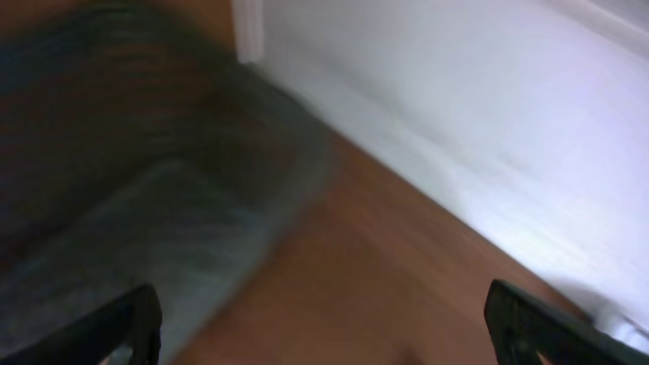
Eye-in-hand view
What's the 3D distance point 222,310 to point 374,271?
It comes to 24.2 cm.
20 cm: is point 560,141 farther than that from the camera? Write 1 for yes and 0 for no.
1
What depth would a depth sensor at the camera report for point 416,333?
Somewhere near 50.1 cm.
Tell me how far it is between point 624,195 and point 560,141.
~10.3 cm
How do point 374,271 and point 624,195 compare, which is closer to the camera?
Point 624,195 is closer to the camera.
